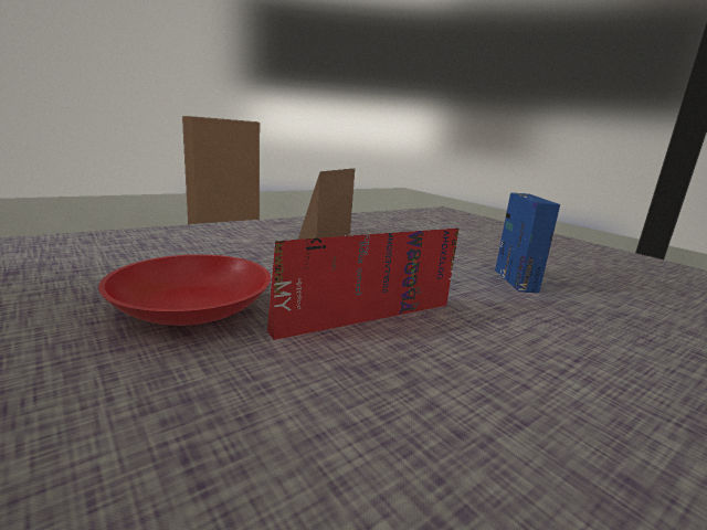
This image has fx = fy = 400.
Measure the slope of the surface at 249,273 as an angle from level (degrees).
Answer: Approx. 52°
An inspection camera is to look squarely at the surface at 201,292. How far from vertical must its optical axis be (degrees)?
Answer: Approx. 1°
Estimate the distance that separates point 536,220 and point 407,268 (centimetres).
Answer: Approx. 12.8 cm
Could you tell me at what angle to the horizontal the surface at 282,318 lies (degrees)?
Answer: Approx. 90°
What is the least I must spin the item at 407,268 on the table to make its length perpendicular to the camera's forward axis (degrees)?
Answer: Approx. 31°
